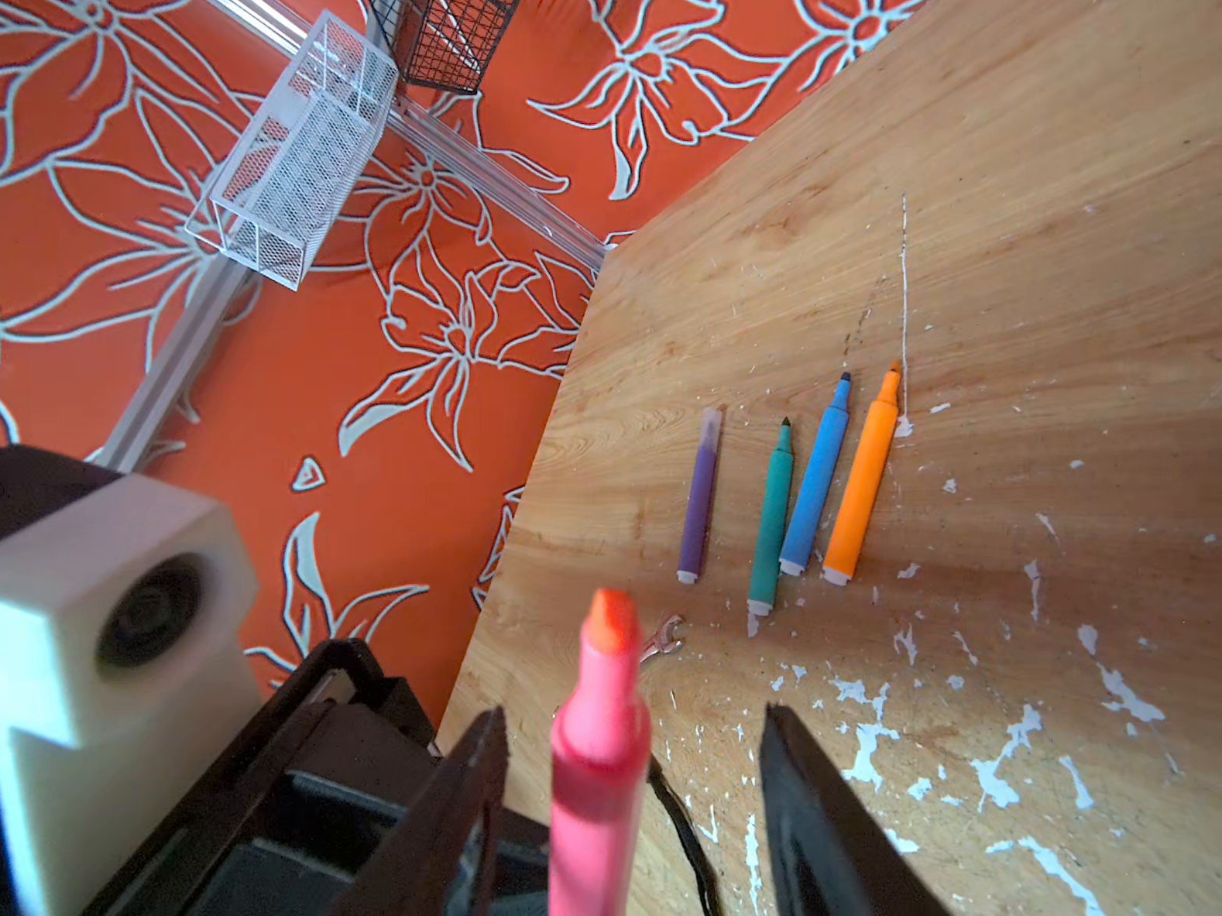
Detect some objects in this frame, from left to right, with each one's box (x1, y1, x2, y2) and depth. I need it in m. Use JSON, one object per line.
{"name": "white metal basket", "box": [186, 12, 398, 290], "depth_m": 0.536}
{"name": "purple marker", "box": [677, 407, 723, 584], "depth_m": 0.378}
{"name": "green marker", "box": [747, 418, 794, 616], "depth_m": 0.319}
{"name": "blue marker", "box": [780, 372, 851, 575], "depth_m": 0.306}
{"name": "orange marker", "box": [822, 363, 901, 585], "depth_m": 0.283}

